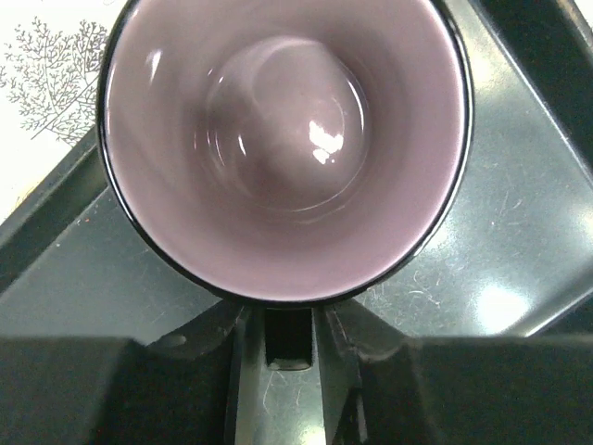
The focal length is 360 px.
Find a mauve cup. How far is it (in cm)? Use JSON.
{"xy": [284, 138], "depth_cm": 14.3}
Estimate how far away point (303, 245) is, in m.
0.118
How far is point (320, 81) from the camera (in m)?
0.130
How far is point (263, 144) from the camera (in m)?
0.142
